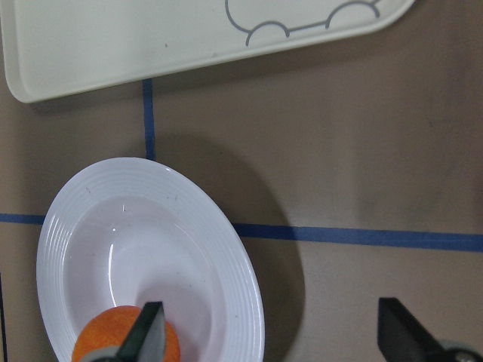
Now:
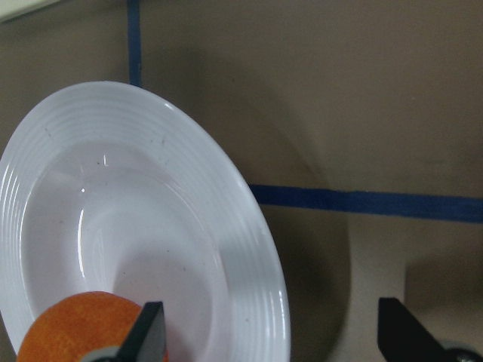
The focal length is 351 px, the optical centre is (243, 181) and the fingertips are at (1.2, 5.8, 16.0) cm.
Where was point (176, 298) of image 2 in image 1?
[185, 307]
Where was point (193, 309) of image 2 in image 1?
[198, 315]
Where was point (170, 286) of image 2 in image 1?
[180, 298]
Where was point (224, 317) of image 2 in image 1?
[220, 317]
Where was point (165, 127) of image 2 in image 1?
[176, 189]
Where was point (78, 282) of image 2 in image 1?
[107, 300]
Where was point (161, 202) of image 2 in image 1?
[172, 238]
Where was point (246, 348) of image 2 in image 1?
[236, 336]
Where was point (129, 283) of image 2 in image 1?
[148, 298]
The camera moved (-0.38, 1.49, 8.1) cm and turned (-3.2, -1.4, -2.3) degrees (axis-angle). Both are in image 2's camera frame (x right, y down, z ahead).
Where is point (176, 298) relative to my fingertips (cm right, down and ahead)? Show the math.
Same point in image 1: (185, 307)
Lens distortion: small
With the camera's turn undone = (185, 307) rotated by (3.2, 1.4, 2.3) degrees = (190, 283)
Shift in y = 283 - 298 = -15 px
Pixels from centre = 283 - 181 = 102 px
Depth = (focal length * move down - pixels from centre * move ahead) / shift = (351 * 1.49 - 102 * 8.1) / (-15) = (522.99 - 826.2) / (-15) = -303.21 / (-15) = 20.2 cm
Right of the camera = (x - centre x) * depth / focal length = (176 - 243) * 20.2 / 351 = -3.9 cm
Down from the camera = (y - centre y) * depth / focal length = (298 - 181) * 20.2 / 351 = 6.7 cm
Offset = (right, down, depth) - fingertips = (-3.9, 6.7, 20.2) - (1.2, 5.8, 16.0) = (-5.1, 0.9, 4.2) cm
Between the fingers? no
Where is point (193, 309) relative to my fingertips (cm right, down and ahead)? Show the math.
Same point in image 1: (198, 315)
Lens distortion: small
With the camera's turn undone = (198, 315) rotated by (3.2, 1.4, 2.3) degrees = (203, 291)
Shift in y = 291 - 309 = -18 px
Pixels from centre = 291 - 181 = 110 px
Depth = (focal length * move down - pixels from centre * move ahead) / shift = (351 * 1.49 - 110 * 8.1) / (-18) = (522.99 - 891) / (-18) = -368.01 / (-18) = 20.4 cm
Right of the camera = (x - centre x) * depth / focal length = (193 - 243) * 20.4 / 351 = -2.9 cm
Down from the camera = (y - centre y) * depth / focal length = (309 - 181) * 20.4 / 351 = 7.4 cm
Offset = (right, down, depth) - fingertips = (-2.9, 7.4, 20.4) - (1.2, 5.8, 16.0) = (-4.1, 1.6, 4.4) cm
Between the fingers? no
